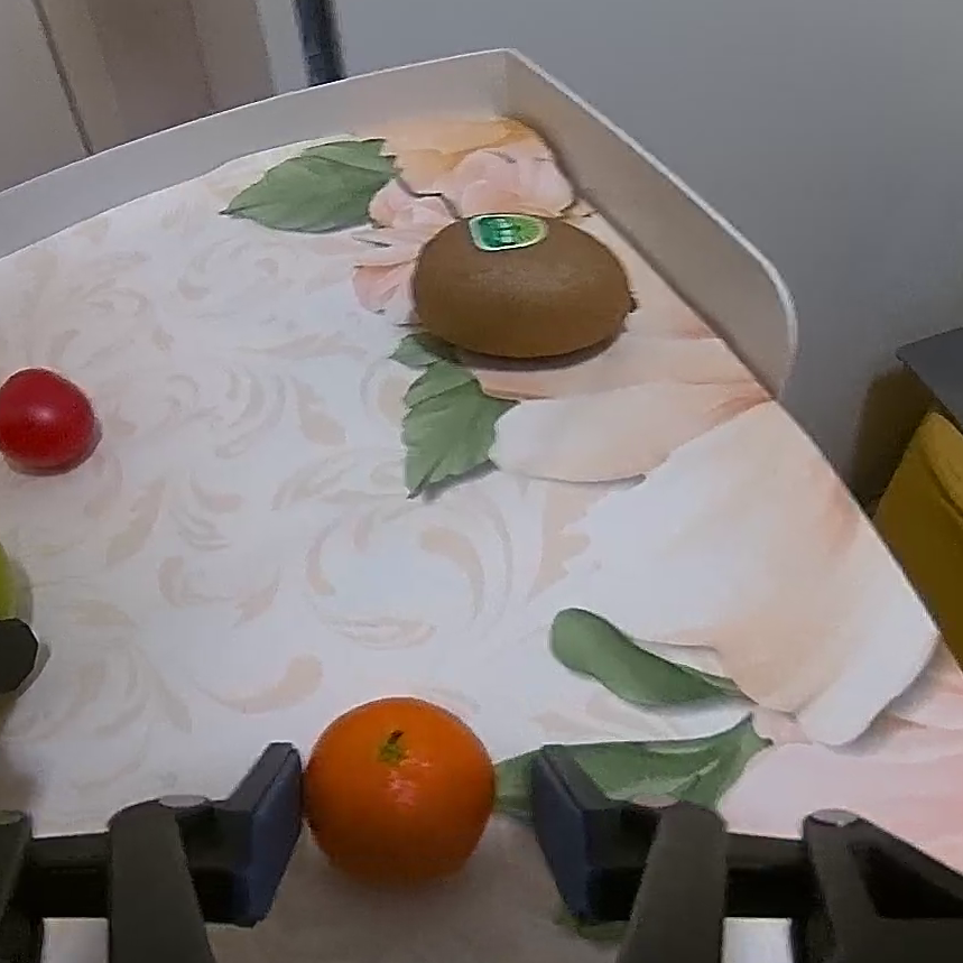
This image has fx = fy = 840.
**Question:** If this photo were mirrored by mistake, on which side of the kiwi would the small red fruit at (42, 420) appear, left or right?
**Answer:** Right.

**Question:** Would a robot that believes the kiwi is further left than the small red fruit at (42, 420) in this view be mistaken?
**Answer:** Yes.

